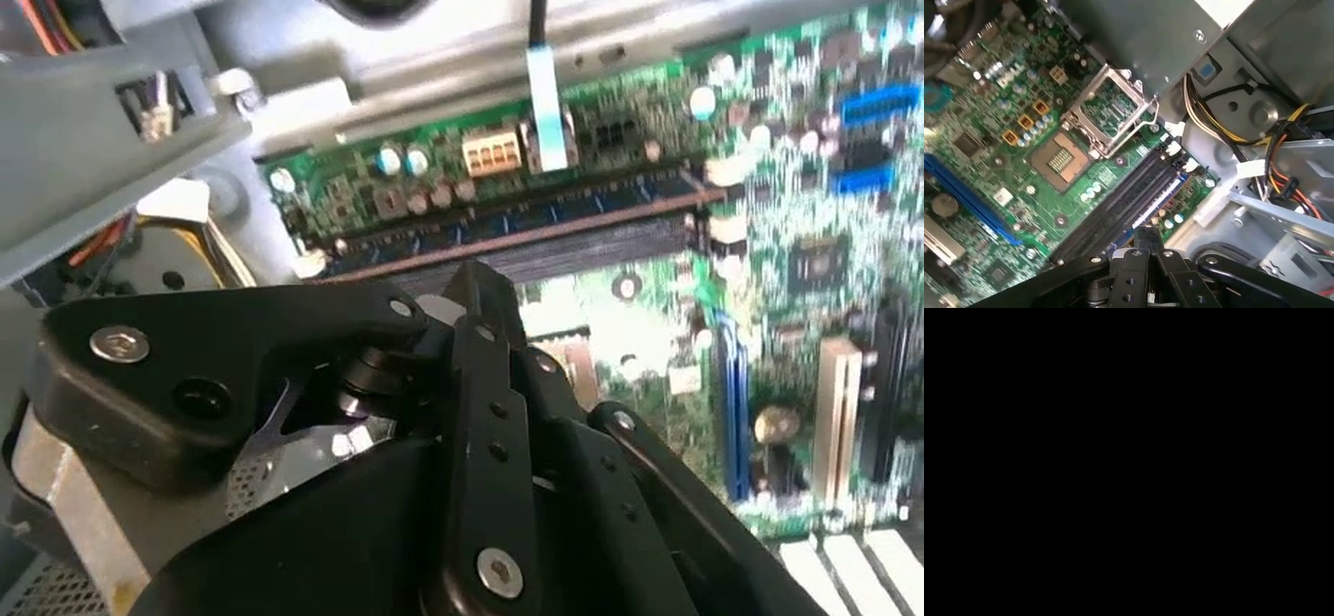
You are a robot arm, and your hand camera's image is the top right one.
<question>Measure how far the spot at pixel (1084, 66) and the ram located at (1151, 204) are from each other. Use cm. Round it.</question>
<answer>13 centimetres.</answer>
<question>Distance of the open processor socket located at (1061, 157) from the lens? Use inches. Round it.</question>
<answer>9 inches.</answer>
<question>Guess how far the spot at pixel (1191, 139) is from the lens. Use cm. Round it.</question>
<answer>24 centimetres.</answer>
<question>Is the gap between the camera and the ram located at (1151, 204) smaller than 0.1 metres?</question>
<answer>No.</answer>
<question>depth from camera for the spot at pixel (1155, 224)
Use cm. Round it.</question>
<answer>22 centimetres.</answer>
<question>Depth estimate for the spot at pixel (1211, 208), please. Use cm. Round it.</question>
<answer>24 centimetres.</answer>
